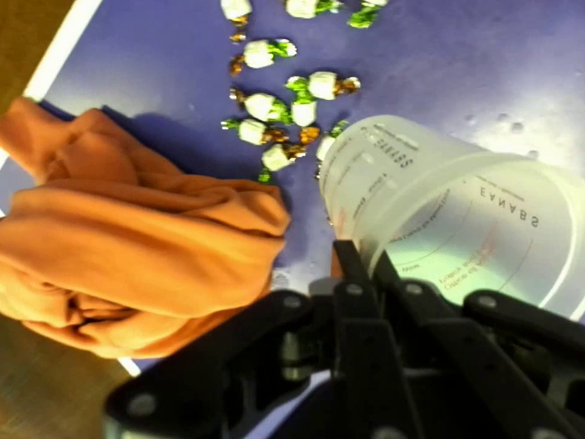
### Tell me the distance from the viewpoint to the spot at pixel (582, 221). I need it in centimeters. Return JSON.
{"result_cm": 17}

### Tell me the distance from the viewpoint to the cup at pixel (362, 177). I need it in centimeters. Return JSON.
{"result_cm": 18}

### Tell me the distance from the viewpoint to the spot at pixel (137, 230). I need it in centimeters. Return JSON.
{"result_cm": 36}

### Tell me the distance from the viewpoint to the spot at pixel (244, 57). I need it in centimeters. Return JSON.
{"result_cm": 38}

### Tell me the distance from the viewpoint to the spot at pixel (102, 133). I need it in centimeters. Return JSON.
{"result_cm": 43}

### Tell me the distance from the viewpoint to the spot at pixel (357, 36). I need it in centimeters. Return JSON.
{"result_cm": 34}

